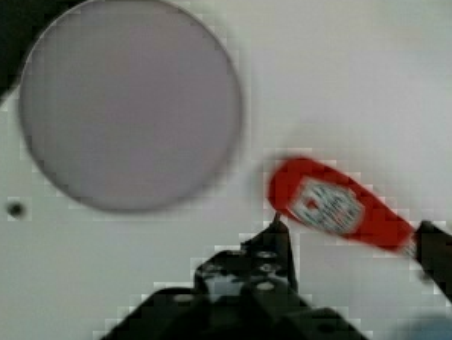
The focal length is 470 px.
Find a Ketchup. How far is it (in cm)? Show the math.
Position in the image: (338, 206)
Edge pixels: (273, 174), (408, 241)
Apparent size = sqrt((408 - 273)**2 + (241 - 174)**2) = 151 px
Real size ~ 16.4 cm
Depth = focal length * real size / apparent size = 470 * 16.4 / 151 = 51.0 cm
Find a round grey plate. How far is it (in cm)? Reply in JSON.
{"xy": [131, 104], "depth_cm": 50.1}
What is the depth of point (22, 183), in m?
0.523
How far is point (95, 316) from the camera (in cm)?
52.0
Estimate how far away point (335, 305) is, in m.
0.537
